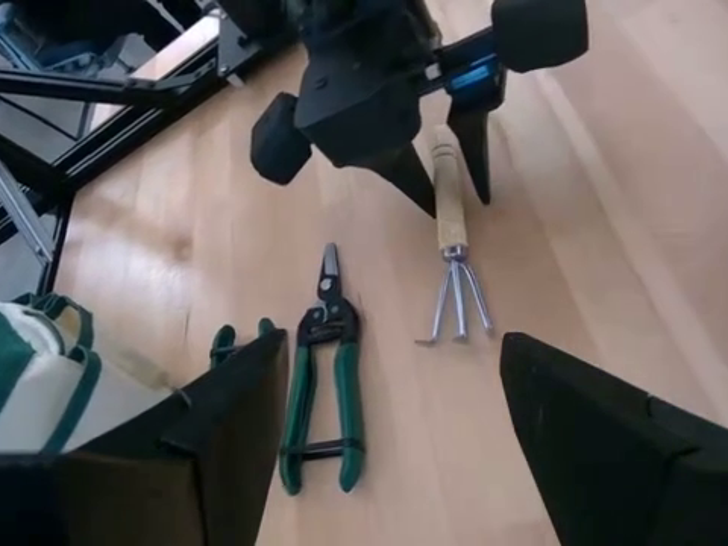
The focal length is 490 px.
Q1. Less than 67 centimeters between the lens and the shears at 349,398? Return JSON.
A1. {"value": true}

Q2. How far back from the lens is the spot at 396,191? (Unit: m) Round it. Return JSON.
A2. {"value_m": 0.35}

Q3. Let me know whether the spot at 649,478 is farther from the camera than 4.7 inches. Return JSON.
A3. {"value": false}

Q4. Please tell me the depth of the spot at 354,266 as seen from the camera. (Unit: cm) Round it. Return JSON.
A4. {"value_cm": 35}

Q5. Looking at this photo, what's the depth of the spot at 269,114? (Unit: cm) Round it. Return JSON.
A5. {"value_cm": 30}

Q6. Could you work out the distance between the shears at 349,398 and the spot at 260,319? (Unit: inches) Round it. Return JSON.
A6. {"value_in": 4}

